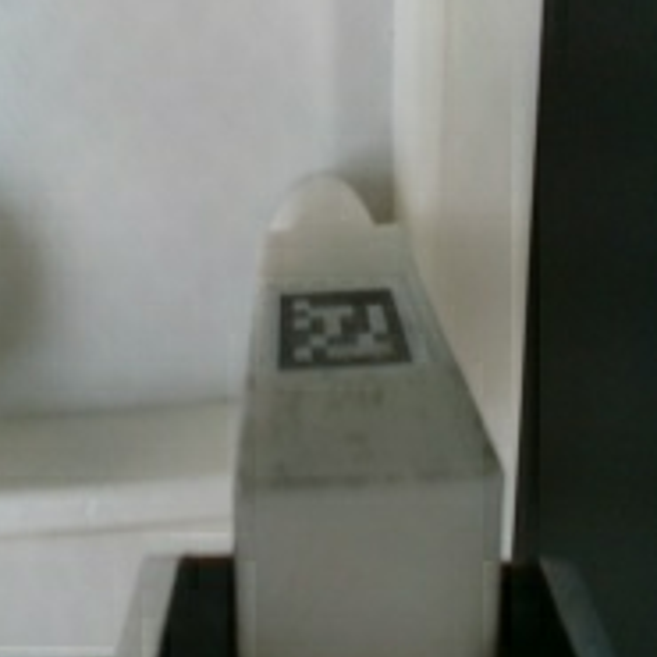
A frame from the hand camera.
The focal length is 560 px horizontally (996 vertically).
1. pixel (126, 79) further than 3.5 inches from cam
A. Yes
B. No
A. Yes
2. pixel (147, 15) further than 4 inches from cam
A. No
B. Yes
B. Yes
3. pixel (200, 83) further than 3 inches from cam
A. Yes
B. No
A. Yes
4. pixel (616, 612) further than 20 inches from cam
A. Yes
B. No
B. No
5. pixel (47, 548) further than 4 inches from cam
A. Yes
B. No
A. Yes
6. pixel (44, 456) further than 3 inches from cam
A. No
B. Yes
B. Yes
